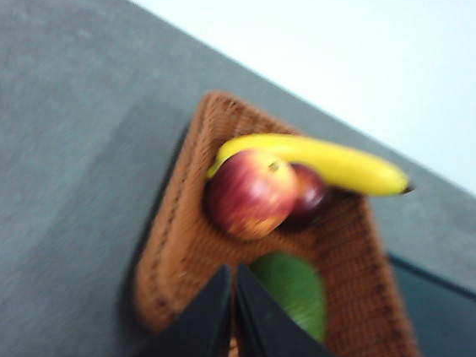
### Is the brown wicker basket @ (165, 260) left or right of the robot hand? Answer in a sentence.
To reach the brown wicker basket @ (165, 260), the hand has to go left.

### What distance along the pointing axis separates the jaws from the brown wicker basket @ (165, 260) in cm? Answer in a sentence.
The fingertips would come level with the brown wicker basket @ (165, 260) after a forward move of 7.5 cm.

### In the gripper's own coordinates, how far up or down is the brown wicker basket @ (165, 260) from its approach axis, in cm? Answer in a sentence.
The TCP, moving up or down in the gripper frame to center on the brown wicker basket @ (165, 260), needs to go 4.1 cm down.

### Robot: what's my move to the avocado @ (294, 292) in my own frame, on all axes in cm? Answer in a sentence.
In the end effector's own frame, reaching the avocado @ (294, 292) takes a move of 3.8 cm right, 8.0 cm down and 10.0 cm forward.

